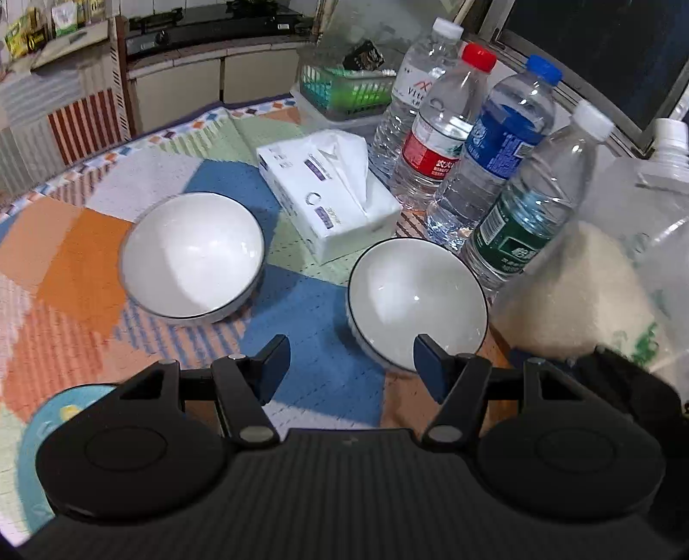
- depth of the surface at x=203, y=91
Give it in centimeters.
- 96.2 cm.
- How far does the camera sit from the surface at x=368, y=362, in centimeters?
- 26.8 cm.
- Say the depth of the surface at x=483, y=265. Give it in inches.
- 11.1 in.
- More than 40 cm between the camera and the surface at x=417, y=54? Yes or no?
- No.
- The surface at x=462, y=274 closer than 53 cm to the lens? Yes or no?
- Yes.
